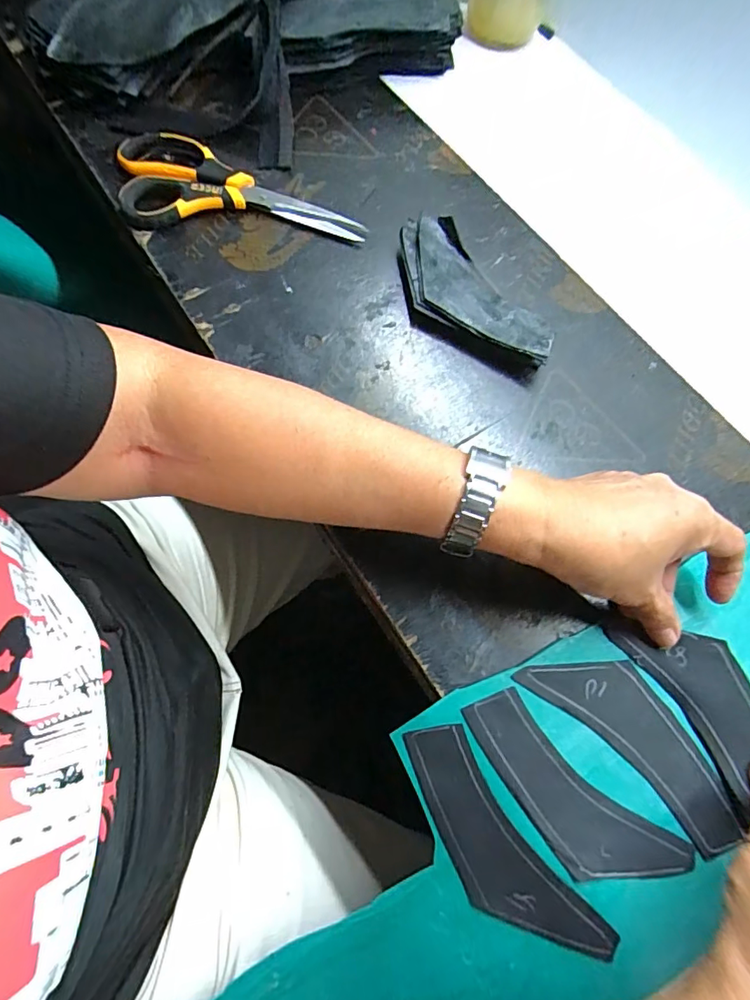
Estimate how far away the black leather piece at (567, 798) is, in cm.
26.8
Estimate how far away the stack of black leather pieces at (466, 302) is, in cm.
35.5
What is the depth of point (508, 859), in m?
0.27
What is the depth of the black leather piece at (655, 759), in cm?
28.1
